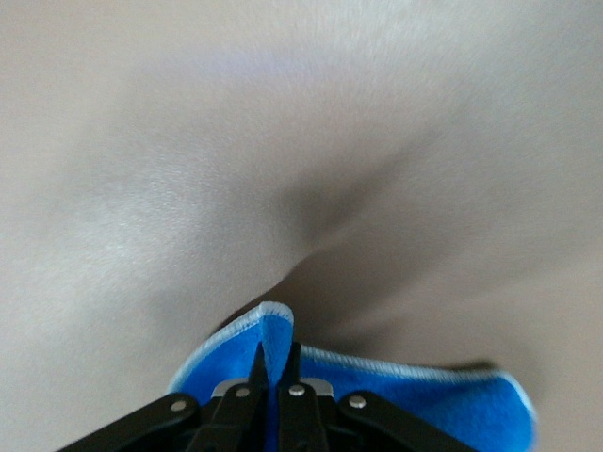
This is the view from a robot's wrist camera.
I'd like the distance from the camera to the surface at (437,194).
14.3 cm

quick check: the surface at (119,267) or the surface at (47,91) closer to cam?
The surface at (47,91)

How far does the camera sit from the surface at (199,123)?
14.0 cm

